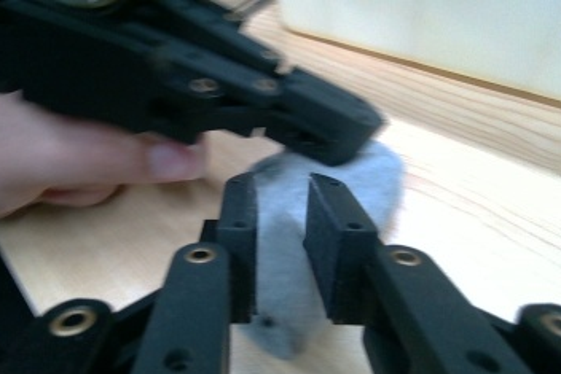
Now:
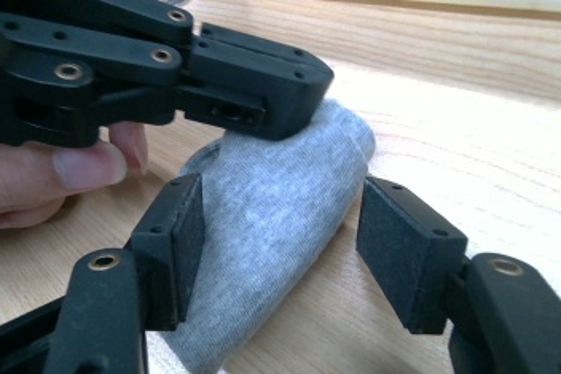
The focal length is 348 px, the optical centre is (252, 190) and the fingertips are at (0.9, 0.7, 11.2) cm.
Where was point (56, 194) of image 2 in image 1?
[138, 181]
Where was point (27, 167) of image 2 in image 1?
[129, 153]
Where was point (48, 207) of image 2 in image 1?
[106, 192]
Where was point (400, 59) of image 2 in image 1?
[416, 112]
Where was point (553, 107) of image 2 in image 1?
[532, 169]
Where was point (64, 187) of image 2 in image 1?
[149, 175]
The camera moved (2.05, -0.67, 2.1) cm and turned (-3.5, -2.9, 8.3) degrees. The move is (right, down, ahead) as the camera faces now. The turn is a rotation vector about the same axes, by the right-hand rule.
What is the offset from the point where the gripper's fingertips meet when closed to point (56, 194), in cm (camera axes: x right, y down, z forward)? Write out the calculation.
Match in image 1: (138, 181)
Lens distortion: small
Corrected for the turn = (138, 181) rotated by (3.5, 2.9, -8.3) degrees = (155, 175)
Shift in x = 155 − 56 = 99 px
Pixels from centre = 155 − 252 = -97 px
Depth = (focal length × move right − pixels from centre × move ahead) ÷ shift = (348 × 2.05 − (-97) × 2.1) ÷ 99 = (713.4 − (-203.7)) ÷ 99 = 917.1 ÷ 99 = 9.3 cm
Right of the camera = (x − centre x) × depth ÷ focal length = (56 − 252) × 9.3 ÷ 348 = -5.2 cm
Down from the camera = (y − centre y) × depth ÷ focal length = (194 − 190) × 9.3 ÷ 348 = 0.1 cm
Offset = (right, down, depth) − fingertips = (-5.2, 0.1, 9.3) − (0.9, 0.7, 11.2) = (-6.1, -0.6, -1.9) cm
Between the fingers? no
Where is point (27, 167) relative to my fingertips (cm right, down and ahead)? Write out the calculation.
Match in image 1: (129, 153)
Lens distortion: small
Corrected for the turn = (129, 153) rotated by (3.5, 2.9, -8.3) degrees = (142, 149)
Shift in x = 142 − 27 = 115 px
Pixels from centre = 142 − 252 = -110 px
Depth = (focal length × move right − pixels from centre × move ahead) ÷ shift = (348 × 2.05 − (-110) × 2.1) ÷ 115 = (713.4 − (-231)) ÷ 115 = 944.4 ÷ 115 = 8.2 cm
Right of the camera = (x − centre x) × depth ÷ focal length = (27 − 252) × 8.2 ÷ 348 = -5.3 cm
Down from the camera = (y − centre y) × depth ÷ focal length = (167 − 190) × 8.2 ÷ 348 = -0.5 cm
Offset = (right, down, depth) − fingertips = (-5.3, -0.5, 8.2) − (0.9, 0.7, 11.2) = (-6.2, -1.2, -3.0) cm
Between the fingers? no
